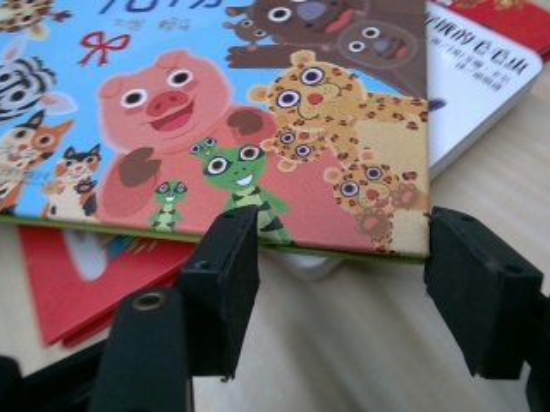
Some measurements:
depth from camera for the white booklet @ (x=478, y=84)
[centimeters] Use a full sentence.
=> The z-distance from the camera to the white booklet @ (x=478, y=84) is 13.2 centimeters.
How much further from the lens than the point at (x=518, y=357) is the point at (x=298, y=277) in centimeters? Use a full sentence.
=> The depth of the point at (x=298, y=277) exceeds that of the point at (x=518, y=357) by 6.5 centimeters.
Estimate the distance between the camera and the point at (x=298, y=109). [centimeters] Use a full sentence.
=> Along the camera's viewing axis, the point at (x=298, y=109) is 11.8 centimeters out.
Which sits closer to the camera, the point at (x=224, y=19) or the point at (x=263, y=184), in this frame? Use a full sentence.
=> In the depth comparison of the point at (x=224, y=19) and the point at (x=263, y=184), the closer one is the point at (x=263, y=184).
How far away does the point at (x=545, y=150) sit from the point where this was shot in centimeters? Use a full sentence.
=> Relative to the camera, the point at (x=545, y=150) sits at a depth of 13.8 centimeters.
Could you tell me how far apart the point at (x=518, y=357) and the white booklet @ (x=478, y=84) really are in centimeters? Use a full sentence.
=> distance from the point at (x=518, y=357) to the white booklet @ (x=478, y=84) is roughly 10.5 centimeters
